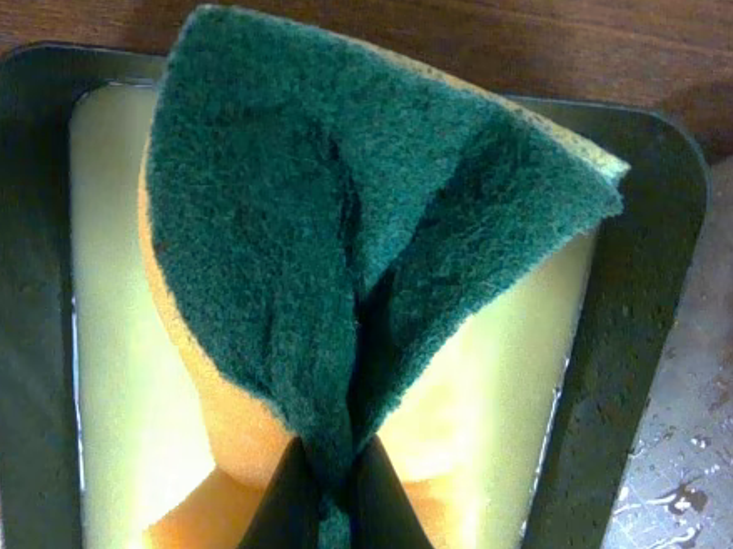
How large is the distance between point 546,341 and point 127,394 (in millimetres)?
149

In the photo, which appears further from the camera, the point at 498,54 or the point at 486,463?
the point at 486,463

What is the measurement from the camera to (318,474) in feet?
0.252

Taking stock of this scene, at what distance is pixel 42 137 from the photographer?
15.7cm

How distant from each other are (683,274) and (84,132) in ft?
0.597

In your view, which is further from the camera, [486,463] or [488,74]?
[486,463]

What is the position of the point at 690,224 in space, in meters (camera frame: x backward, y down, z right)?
(-0.148, -0.013, 0.086)

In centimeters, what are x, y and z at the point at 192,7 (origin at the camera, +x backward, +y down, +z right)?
(-15.8, -8.0, -5.2)

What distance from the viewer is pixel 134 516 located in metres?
0.208

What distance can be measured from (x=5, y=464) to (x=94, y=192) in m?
0.091

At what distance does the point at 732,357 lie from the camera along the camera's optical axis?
193mm

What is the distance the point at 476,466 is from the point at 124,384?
0.132 metres

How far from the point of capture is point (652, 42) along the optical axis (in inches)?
6.45

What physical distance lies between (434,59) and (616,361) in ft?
0.361

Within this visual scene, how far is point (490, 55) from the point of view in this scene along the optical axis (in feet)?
0.536

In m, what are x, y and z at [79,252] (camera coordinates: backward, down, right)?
(-0.176, -0.007, -0.096)

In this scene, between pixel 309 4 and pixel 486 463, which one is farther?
pixel 486 463

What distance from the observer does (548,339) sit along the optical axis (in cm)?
18.7

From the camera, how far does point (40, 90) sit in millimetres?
146

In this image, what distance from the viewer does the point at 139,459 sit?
20.0 centimetres

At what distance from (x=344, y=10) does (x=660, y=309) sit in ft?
0.418
